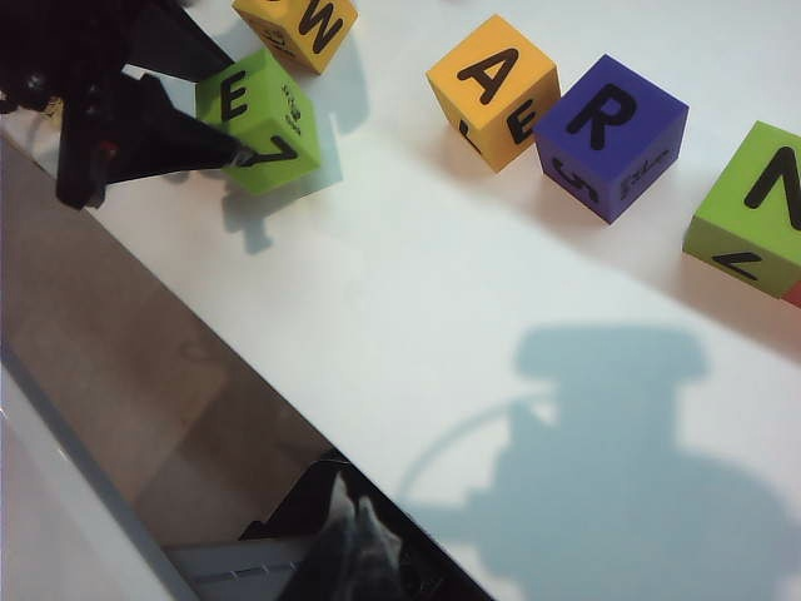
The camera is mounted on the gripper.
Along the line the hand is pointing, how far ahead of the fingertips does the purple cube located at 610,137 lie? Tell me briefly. 21.0 cm more.
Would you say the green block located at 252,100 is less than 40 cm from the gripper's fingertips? yes
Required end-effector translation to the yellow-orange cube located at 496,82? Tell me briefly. 5.0 cm to the right, 2.3 cm up and 25.1 cm forward in the hand's frame.
